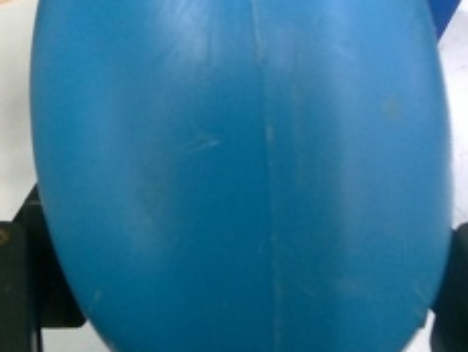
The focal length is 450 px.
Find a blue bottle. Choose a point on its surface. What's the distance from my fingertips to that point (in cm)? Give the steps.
Where the fingertips would meet: at (208, 160), depth ~ 11.2 cm
Blue bottle: at (242, 140), depth ~ 5.5 cm
Ahead = object depth - fingertip depth = 5.5 - 11.2 = -5.7 cm
Right of the fingertips ~ 0.0 cm
Down from the fingertips ~ -0.6 cm
Straight-line distance = sqrt(ahead**2 + right**2 + down**2) = sqrt((-5.7)**2 + 0.0**2 + (-0.6)**2) = 5.7 cm
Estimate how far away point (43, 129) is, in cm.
6.6
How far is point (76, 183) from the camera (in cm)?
6.3
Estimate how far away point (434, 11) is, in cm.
31.4
